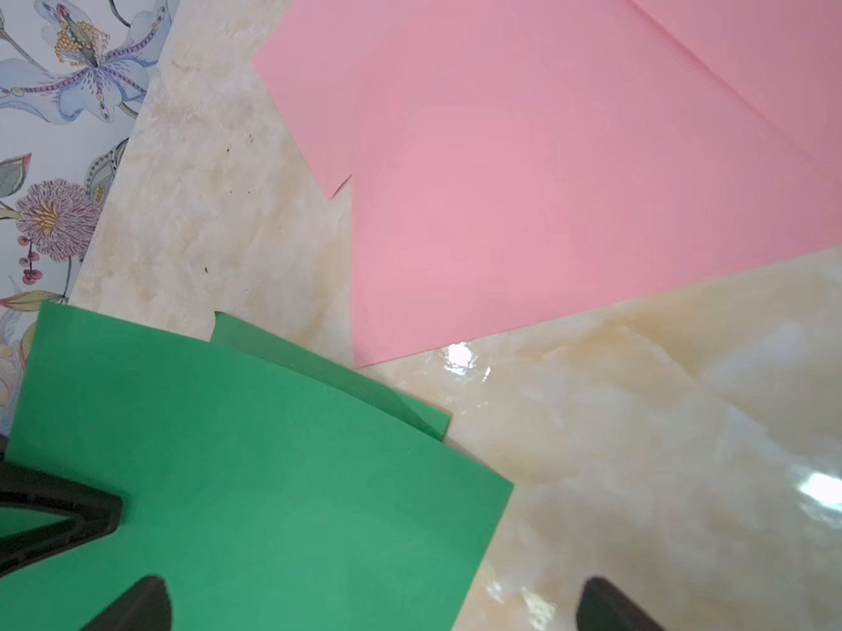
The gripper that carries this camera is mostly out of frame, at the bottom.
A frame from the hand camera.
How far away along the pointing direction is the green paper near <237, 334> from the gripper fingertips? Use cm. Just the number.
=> 18.5
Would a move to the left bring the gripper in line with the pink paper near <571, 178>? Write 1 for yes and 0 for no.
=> 0
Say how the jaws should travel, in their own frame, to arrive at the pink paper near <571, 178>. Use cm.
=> right 7.4; up 7.5; forward 11.4
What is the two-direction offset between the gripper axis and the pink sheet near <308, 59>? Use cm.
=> left 4.8; up 13.4
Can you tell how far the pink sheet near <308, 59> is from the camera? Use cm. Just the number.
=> 29.8
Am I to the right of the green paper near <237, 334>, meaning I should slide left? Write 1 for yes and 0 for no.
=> 1
